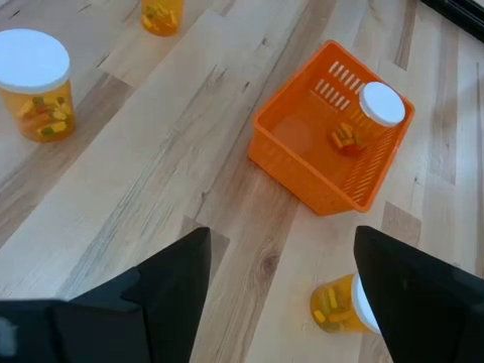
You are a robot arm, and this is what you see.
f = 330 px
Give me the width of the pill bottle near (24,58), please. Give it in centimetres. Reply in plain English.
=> Width-wise, the pill bottle near (24,58) comes in at 4.7 centimetres.
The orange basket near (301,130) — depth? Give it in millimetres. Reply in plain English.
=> In this image, the depth of the orange basket near (301,130) is roughly 336 millimetres.
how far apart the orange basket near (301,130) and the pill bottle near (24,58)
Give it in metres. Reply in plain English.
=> As the crow flies, the orange basket near (301,130) to the pill bottle near (24,58) is 0.235 metres.
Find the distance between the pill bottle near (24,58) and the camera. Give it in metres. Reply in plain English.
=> From where the picture was taken, the pill bottle near (24,58) is about 0.190 metres away.
